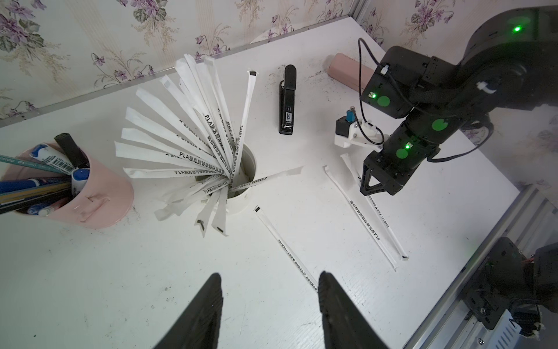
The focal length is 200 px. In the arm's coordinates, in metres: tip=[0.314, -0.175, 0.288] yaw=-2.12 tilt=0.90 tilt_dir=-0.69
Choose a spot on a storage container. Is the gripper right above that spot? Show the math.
Storage container: at (252, 169)
Spot straight below the gripper: (248, 271)
Gap right in the picture ≈ -0.005 m (measured in the arm's xy plane; from this camera angle, the point appears right of the landing spot)
Gap up in the picture ≈ 0.140 m
Picture right, in the arm's axes = (cos(yaw), sin(yaw)) = (cos(-2.12), sin(-2.12)) = (-0.522, -0.853)
Picture up, in the arm's axes = (-sin(yaw), cos(yaw)) = (0.853, -0.522)
Move = gap right × picture right + gap up × picture up = -0.005 × (-0.522, -0.853) + 0.140 × (0.853, -0.522) = (0.122, -0.069) m
Goal = tip + move = (0.314, -0.175) + (0.122, -0.069) = (0.436, -0.244) m
Length of the move = √(0.122² + (-0.069)²) = 0.140 m
Lined up (within 0.02 m)? 0.140 ≥ 0.02, so no
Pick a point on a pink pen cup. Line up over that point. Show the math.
Pink pen cup: at (99, 193)
Spot straight below the gripper: (248, 271)
Gap right in the picture ≈ -0.213 m
Gap up in the picture ≈ 0.093 m
Picture right, in the arm's axes = (cos(yaw), sin(yaw)) = (cos(-2.12), sin(-2.12)) = (-0.522, -0.853)
Picture up, in the arm's axes = (-sin(yaw), cos(yaw)) = (0.853, -0.522)
Move = gap right × picture right + gap up × picture up = -0.213 × (-0.522, -0.853) + 0.093 × (0.853, -0.522) = (0.191, 0.133) m
Goal = tip + move = (0.314, -0.175) + (0.191, 0.133) = (0.505, -0.042) m
Length of the move = √(0.191² + 0.133²) = 0.233 m
Lined up already (within 0.02 m)? 0.233 ≥ 0.02, so no
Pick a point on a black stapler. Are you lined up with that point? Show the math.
Black stapler: at (288, 99)
Spot straight below the gripper: (248, 271)
Gap right in the picture ≈ 0.070 m
Gap up in the picture ≈ 0.329 m
Picture right, in the arm's axes = (cos(yaw), sin(yaw)) = (cos(-2.12), sin(-2.12)) = (-0.522, -0.853)
Picture up, in the arm's axes = (-sin(yaw), cos(yaw)) = (0.853, -0.522)
Move = gap right × picture right + gap up × picture up = 0.070 × (-0.522, -0.853) + 0.329 × (0.853, -0.522) = (0.244, -0.231) m
Goal = tip + move = (0.314, -0.175) + (0.244, -0.231) = (0.558, -0.406) m
Length of the move = √(0.244² + (-0.231)²) = 0.336 m
Lined up (within 0.02 m)? 0.336 ≥ 0.02, so no
